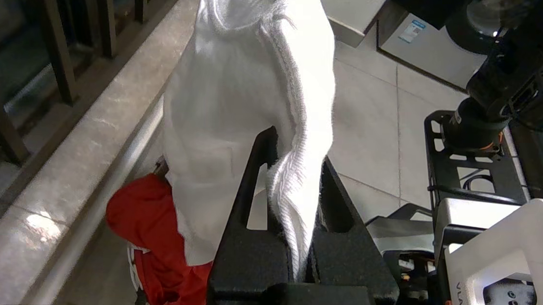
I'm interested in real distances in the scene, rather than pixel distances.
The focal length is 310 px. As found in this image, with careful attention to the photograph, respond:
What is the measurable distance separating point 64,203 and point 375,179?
3.079ft

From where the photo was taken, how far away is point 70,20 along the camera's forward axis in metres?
0.54

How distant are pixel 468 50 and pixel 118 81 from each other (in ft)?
4.64

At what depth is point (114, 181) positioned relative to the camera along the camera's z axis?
1.838ft

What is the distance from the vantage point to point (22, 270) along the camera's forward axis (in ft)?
1.36

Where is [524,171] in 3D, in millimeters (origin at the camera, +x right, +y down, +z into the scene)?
(1137, 83, 1441)

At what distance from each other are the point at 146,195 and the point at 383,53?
1.44 metres

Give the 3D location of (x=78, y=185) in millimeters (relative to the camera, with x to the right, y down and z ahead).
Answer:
(-318, 55, 498)

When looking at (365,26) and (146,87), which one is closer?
(146,87)

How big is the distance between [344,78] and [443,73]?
0.54m

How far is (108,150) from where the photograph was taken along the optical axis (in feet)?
1.79

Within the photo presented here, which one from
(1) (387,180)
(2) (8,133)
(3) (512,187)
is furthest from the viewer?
(1) (387,180)

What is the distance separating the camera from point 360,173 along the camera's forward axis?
110.3cm

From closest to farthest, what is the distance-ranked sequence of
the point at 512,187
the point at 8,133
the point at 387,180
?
the point at 8,133, the point at 512,187, the point at 387,180

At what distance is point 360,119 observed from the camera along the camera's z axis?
124.6cm

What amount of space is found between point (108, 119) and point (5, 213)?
0.726ft

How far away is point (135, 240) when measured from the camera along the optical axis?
418 mm

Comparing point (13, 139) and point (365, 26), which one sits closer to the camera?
point (13, 139)

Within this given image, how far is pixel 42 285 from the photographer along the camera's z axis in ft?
1.43

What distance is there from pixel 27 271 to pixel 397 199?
1029mm

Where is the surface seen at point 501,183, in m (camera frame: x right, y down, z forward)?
(0.458, 0.061, 0.638)

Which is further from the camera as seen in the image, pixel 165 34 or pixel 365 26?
pixel 365 26

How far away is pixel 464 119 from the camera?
572mm
